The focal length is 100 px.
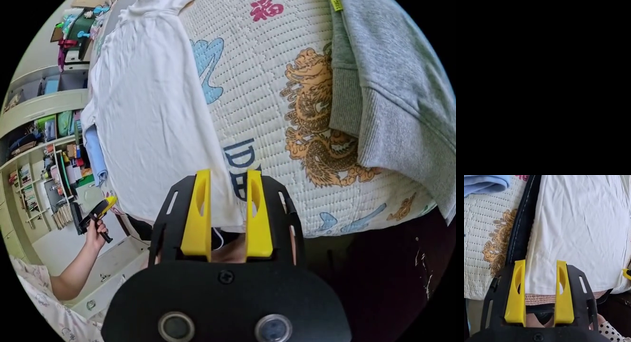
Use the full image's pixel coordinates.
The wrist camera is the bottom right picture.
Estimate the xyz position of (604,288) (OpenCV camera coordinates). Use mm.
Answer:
(279, 145, 434)

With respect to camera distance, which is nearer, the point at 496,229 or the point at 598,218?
the point at 496,229

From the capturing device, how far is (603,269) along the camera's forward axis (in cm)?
38.4

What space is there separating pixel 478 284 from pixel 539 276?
14.4 centimetres

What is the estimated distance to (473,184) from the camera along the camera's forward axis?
128 mm

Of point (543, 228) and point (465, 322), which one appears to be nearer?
point (543, 228)

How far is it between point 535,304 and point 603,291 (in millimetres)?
373

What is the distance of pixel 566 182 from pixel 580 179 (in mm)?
67

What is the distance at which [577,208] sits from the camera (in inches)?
10.46

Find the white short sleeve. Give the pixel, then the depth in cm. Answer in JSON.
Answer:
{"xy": [579, 205], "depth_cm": 26.7}

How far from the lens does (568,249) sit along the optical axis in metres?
0.274

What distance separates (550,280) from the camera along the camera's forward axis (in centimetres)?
26.4

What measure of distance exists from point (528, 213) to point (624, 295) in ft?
4.221

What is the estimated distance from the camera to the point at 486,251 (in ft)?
0.610

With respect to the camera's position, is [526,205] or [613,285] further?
[613,285]

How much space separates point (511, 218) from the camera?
0.206 meters

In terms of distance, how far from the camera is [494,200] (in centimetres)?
17.8

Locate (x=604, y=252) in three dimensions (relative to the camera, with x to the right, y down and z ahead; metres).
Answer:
(0.224, -0.022, 0.365)
